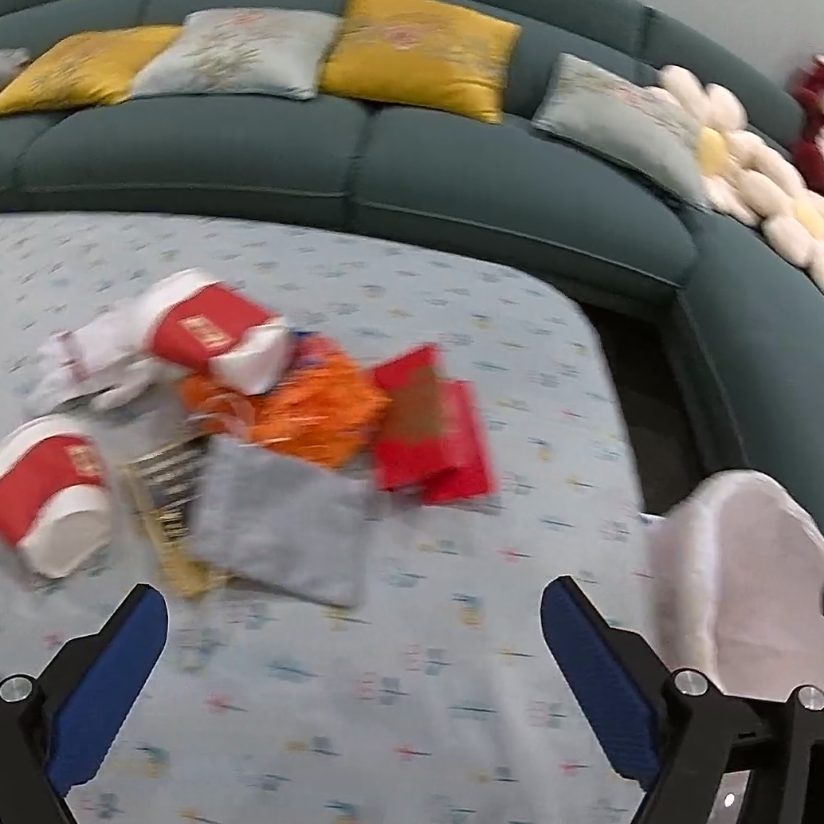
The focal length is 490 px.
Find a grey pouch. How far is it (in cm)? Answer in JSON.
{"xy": [281, 515], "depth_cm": 26.2}
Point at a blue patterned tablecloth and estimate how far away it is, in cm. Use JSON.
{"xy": [348, 723], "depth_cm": 21.8}
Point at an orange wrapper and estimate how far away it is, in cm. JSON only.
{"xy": [300, 403], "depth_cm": 27.4}
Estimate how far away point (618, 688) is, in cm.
7.2
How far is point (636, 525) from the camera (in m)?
0.301
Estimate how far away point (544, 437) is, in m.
0.337
